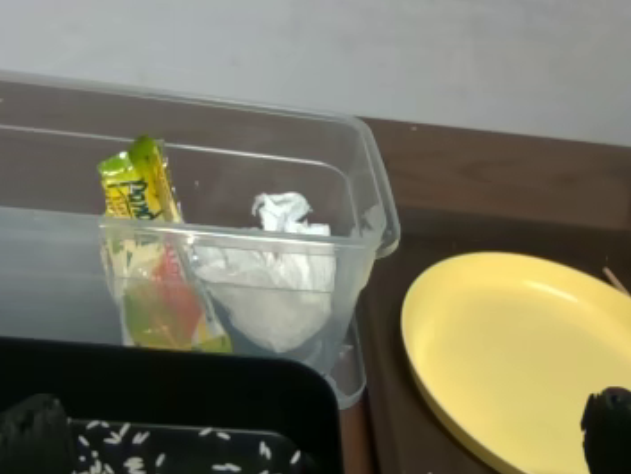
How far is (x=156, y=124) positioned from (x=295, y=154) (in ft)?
0.282

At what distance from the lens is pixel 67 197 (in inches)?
14.69

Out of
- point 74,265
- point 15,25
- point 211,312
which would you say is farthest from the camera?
point 15,25

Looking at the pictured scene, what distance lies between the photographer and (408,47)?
1.901 feet

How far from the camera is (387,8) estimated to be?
1.822 feet

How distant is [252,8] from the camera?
54.4 centimetres

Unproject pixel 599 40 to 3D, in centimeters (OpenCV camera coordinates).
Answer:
(29.8, -20.6, 59.4)

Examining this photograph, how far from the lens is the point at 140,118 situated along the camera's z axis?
34.6cm

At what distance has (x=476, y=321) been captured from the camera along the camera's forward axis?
365mm

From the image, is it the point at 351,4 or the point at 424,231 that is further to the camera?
the point at 351,4

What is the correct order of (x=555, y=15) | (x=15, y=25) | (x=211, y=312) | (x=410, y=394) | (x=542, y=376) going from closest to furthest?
(x=211, y=312)
(x=410, y=394)
(x=542, y=376)
(x=15, y=25)
(x=555, y=15)

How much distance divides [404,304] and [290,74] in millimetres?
326

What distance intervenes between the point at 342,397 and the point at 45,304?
0.149 m

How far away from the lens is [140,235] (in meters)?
0.244

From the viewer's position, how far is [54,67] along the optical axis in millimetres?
558

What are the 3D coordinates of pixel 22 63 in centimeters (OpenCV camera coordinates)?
(-28.2, -16.7, 55.3)

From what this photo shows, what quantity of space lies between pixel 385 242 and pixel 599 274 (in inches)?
9.96

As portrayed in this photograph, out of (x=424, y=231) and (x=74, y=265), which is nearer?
(x=74, y=265)

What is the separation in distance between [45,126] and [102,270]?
13.7 centimetres

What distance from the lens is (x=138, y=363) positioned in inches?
10.22

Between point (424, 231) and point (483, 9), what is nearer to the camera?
point (424, 231)

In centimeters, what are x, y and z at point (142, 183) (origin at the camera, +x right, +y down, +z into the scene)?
(-10.0, -3.1, 33.4)

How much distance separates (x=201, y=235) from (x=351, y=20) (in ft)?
1.267
